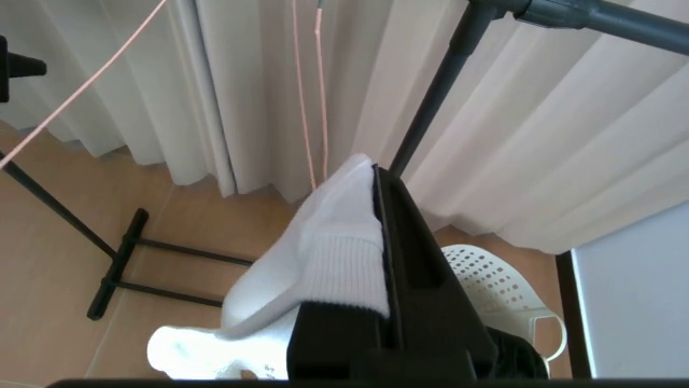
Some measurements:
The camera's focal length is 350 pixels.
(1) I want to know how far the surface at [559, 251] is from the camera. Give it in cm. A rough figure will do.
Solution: 147 cm.
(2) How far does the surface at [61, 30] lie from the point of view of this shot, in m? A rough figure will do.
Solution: 0.83 m.
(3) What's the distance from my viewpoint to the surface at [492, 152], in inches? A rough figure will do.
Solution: 39 in.
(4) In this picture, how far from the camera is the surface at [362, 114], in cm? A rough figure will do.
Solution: 92 cm.
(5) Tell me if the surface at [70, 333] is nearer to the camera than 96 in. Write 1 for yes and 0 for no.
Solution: 1
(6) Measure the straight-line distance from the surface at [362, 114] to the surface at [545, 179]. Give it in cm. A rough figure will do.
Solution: 61 cm.
